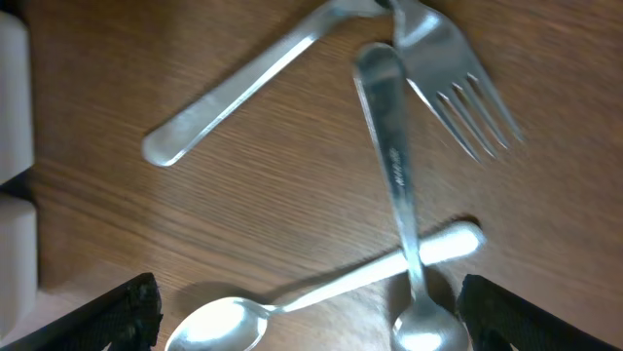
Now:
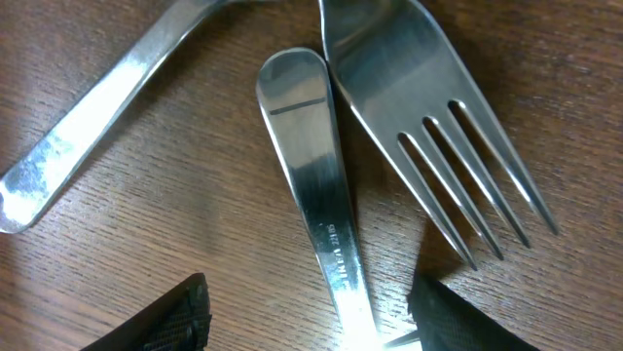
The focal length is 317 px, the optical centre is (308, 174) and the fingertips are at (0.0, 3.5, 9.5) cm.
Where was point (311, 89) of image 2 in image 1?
[387, 67]
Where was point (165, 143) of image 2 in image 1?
[285, 101]
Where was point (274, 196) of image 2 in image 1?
[355, 135]
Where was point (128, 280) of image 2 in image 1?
[241, 201]
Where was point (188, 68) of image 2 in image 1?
[307, 53]
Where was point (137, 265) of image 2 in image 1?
[251, 189]
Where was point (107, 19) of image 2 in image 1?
[260, 23]
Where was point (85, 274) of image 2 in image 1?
[207, 198]
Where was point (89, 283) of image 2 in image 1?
[208, 204]
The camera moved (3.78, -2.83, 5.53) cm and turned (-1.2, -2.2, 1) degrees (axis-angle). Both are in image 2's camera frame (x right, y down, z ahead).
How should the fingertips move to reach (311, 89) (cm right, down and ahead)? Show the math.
Match in image 1: (387, 67)
Lens distortion: small
Without the rotation = (387, 67) rotated by (1.2, 2.2, -1) degrees = (399, 57)
Disparity in x = 399 - 311 = 88 px
Pixels from centre = 399 - 308 = 91 px
Depth = (focal length × move right - pixels from centre × move ahead) / disparity = (317 × 3.78 - 91 × 5.53) / 88 = (1198.26 - 503.23) / 88 = 695.03 / 88 = 7.9 cm
Right of the camera = (x - centre x) × depth / focal length = (311 - 308) × 7.9 / 317 = 0.1 cm
Down from the camera = (y - centre y) × depth / focal length = (89 - 174) × 7.9 / 317 = -2.1 cm
From the fingertips = (right, down, depth) - fingertips = (0.1, -2.1, 7.9) - (0.0, 3.5, 9.5) = (0.1, -5.6, -1.6) cm
Is that point where the fingertips would close? no
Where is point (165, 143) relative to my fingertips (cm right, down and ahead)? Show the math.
Match in image 1: (285, 101)
Lens distortion: small
Without the rotation = (285, 101) rotated by (1.2, 2.2, -1) degrees = (296, 94)
Disparity in x = 296 - 165 = 131 px
Pixels from centre = 296 - 308 = -12 px
Depth = (focal length × move right - pixels from centre × move ahead) / disparity = (317 × 3.78 - (-12) × 5.53) / 131 = (1198.26 - (-66.36)) / 131 = 1264.62 / 131 = 9.7 cm
Right of the camera = (x - centre x) × depth / focal length = (165 - 308) × 9.7 / 317 = -4.4 cm
Down from the camera = (y - centre y) × depth / focal length = (143 - 174) × 9.7 / 317 = -0.9 cm
From the fingertips = (right, down, depth) - fingertips = (-4.4, -0.9, 9.7) - (0.0, 3.5, 9.5) = (-4.4, -4.4, 0.2) cm
Is that point where the fingertips would close? no
